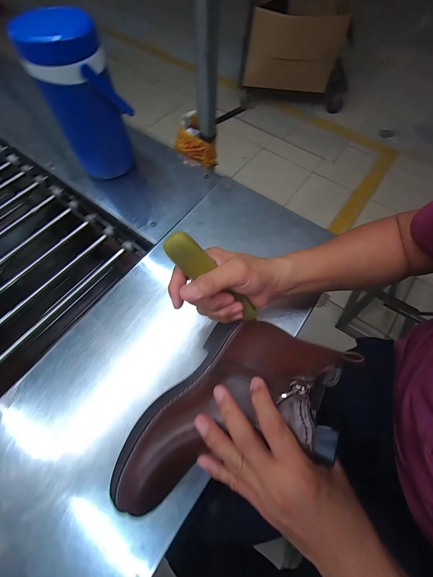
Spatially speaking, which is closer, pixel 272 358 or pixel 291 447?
pixel 291 447

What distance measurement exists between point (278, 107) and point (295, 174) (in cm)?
63.5

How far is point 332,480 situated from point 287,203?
1736 millimetres

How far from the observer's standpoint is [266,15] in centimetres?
128.0

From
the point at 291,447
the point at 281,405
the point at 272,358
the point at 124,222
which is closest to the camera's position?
the point at 291,447

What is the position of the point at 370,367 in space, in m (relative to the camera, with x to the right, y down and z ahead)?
(0.268, 0.136, 0.428)

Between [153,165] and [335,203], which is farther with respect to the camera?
[335,203]

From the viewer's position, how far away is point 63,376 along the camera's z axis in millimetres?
368

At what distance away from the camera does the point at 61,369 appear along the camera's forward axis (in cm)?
37.1

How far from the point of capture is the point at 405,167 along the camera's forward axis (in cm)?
145.8

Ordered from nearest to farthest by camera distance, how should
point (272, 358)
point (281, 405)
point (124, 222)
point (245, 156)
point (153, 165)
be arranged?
point (281, 405) → point (272, 358) → point (124, 222) → point (153, 165) → point (245, 156)

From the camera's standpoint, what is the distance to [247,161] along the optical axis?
1617 mm

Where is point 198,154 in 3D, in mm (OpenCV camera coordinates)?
(-44, -324, 568)

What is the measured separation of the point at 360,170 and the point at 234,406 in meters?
1.89

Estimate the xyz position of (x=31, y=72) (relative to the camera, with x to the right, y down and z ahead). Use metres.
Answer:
(-0.279, -0.326, 0.345)

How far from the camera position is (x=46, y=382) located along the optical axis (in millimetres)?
365

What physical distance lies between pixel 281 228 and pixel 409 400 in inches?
12.97

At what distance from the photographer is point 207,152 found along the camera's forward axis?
0.56m

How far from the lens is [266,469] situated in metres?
0.22

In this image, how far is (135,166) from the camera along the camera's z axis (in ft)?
1.78

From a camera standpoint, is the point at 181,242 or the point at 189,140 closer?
the point at 181,242

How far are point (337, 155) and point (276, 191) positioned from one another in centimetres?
49.2

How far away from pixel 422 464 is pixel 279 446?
21.0 cm
